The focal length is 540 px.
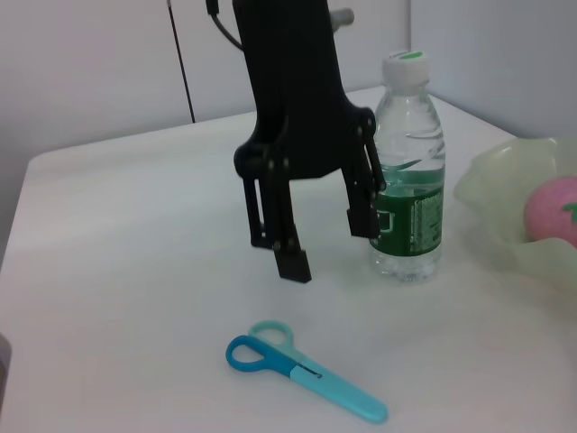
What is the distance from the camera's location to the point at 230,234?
1.782 feet

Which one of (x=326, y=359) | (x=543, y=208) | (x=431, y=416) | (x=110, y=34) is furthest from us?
(x=110, y=34)

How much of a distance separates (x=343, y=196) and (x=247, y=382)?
0.900 ft

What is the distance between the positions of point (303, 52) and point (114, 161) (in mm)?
514

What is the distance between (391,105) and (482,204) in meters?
0.14

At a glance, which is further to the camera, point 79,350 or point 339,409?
point 79,350

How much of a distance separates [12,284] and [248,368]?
0.853 ft

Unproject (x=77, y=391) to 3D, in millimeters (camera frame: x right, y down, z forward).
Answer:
(-148, 118, 376)

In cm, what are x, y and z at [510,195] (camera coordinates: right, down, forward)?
(20.1, -2.1, 51.1)

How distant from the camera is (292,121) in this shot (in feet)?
0.99

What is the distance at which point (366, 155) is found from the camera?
33.9cm

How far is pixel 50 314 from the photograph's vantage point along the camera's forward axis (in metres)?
0.46

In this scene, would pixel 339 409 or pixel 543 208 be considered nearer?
pixel 339 409

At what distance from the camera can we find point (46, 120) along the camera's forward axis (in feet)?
2.60

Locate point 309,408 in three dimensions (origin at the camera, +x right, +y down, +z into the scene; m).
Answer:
(0.010, 0.120, 0.345)

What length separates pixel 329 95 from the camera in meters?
0.31

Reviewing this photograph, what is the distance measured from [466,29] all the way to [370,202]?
1.600 feet

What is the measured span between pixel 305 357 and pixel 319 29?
0.699 feet

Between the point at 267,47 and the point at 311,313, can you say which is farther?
the point at 311,313

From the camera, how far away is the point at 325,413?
34.0 centimetres

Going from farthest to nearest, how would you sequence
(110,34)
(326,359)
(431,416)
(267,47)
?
(110,34) > (326,359) > (431,416) > (267,47)

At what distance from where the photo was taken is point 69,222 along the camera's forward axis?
598 mm

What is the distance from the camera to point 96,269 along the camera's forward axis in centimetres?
51.0
